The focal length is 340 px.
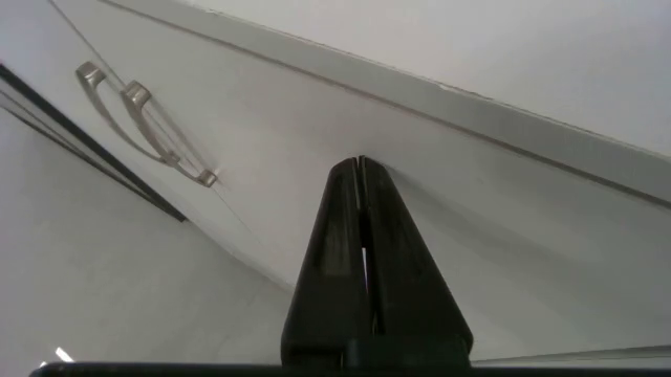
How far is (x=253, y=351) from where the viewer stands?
0.866 metres

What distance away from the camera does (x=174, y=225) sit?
1050mm

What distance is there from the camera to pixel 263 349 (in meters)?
0.865

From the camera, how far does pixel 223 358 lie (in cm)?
86.6

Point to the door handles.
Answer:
(133, 96)
